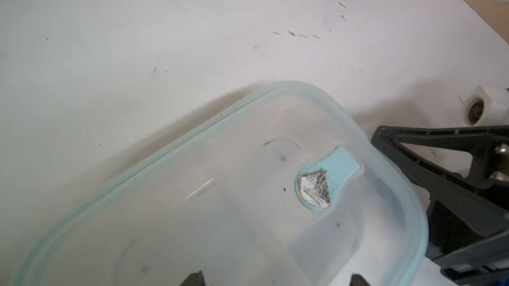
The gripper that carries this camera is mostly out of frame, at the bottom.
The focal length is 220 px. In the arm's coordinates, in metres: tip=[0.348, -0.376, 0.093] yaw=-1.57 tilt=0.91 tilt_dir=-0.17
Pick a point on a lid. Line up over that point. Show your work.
Lid: at (272, 202)
Going straight down, the gripper lands at: (256, 278)
Offset right in the picture ≈ 0.011 m
Offset up in the picture ≈ 0.054 m
Picture right, in the arm's axes = (cos(yaw), sin(yaw)) = (cos(-1.57), sin(-1.57)) = (0.001, -1.000)
Picture up, in the arm's axes = (-sin(yaw), cos(yaw)) = (1.000, 0.001)
Move = offset right × picture right + offset up × picture up = 0.011 × (0.001, -1.000) + 0.054 × (1.000, 0.001) = (0.054, -0.011) m
Target = tip + move = (0.348, -0.376) + (0.054, -0.011) = (0.402, -0.387) m
Distance to move = √(0.054² + (-0.011)²) = 0.055 m
Lined up before the move (within 0.02 m)? 0.055 ≥ 0.02, so no
